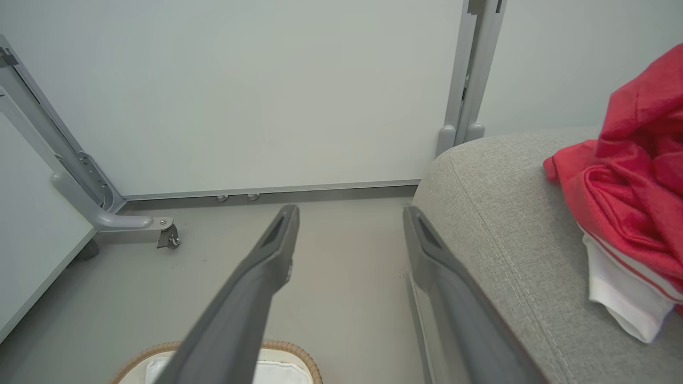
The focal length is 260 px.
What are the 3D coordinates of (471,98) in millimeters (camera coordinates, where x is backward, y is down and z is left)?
(-551, -195, -277)

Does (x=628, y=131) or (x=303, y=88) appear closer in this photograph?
(x=628, y=131)

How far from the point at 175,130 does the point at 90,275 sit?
45.4cm

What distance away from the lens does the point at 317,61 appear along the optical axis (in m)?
0.521

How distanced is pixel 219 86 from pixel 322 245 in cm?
44.1

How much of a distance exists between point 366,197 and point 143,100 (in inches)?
23.85

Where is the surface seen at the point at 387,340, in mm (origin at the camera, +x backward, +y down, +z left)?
(-499, 288, -89)

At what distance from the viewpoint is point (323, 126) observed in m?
0.613

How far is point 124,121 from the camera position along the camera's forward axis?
624 mm

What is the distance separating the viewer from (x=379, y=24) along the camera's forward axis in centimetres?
47.4

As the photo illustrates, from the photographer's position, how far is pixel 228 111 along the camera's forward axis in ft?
1.965

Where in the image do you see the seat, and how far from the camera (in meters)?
[507,213], 0.264 meters

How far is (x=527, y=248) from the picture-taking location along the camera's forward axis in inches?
9.17

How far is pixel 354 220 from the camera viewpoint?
726mm

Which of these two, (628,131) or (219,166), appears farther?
(219,166)

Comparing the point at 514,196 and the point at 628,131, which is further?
the point at 514,196

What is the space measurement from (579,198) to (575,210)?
0.011m

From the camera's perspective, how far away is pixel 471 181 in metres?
0.317
